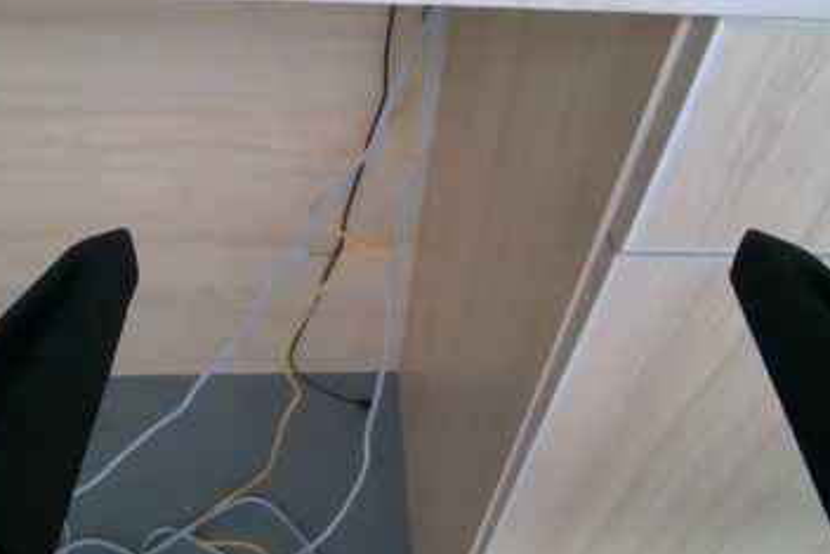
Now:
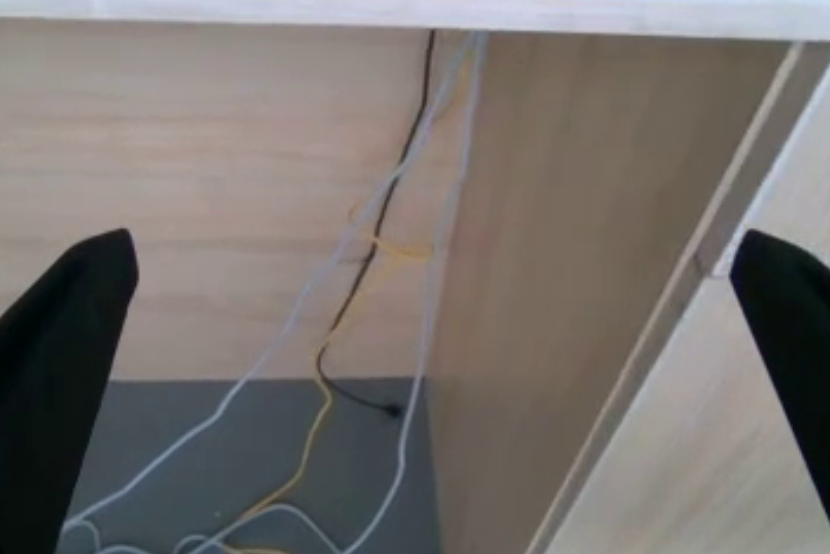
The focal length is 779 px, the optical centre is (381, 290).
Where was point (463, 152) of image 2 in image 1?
[424, 145]
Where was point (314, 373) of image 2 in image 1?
[286, 368]
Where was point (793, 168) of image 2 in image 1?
[691, 143]
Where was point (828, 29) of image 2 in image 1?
[704, 3]
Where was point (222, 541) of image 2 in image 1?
[192, 533]
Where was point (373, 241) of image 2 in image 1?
[340, 235]
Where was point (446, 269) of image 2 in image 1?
[412, 263]
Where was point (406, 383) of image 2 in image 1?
[373, 376]
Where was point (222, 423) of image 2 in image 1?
[194, 417]
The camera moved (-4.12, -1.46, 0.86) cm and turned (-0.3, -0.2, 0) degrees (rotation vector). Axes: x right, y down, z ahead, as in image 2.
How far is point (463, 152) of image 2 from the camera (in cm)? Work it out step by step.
Same point in image 1: (424, 145)
Lens distortion: small
Without the rotation = (424, 145) rotated by (0.3, 0.2, 0) degrees = (427, 141)
Parallax in x = 427 - 463 = -36 px
Pixels from centre = 427 - 381 = 46 px
Depth = (focal length * move right - pixels from centre * move ahead) / parallax = (779 * (-4.12) - 46 * 0.86) / (-36) = (-3209.48 - 39.56) / (-36) = -3249.04 / (-36) = 90.3 cm
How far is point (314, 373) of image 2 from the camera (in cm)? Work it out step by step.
Same point in image 1: (286, 368)
Lens distortion: small
Without the rotation = (286, 368) rotated by (0.3, 0.2, 0) degrees = (289, 364)
Parallax in x = 289 - 314 = -25 px
Pixels from centre = 289 - 381 = -92 px
Depth = (focal length * move right - pixels from centre * move ahead) / parallax = (779 * (-4.12) - (-92) * 0.86) / (-25) = (-3209.48 - (-79.12)) / (-25) = -3130.36 / (-25) = 125.2 cm
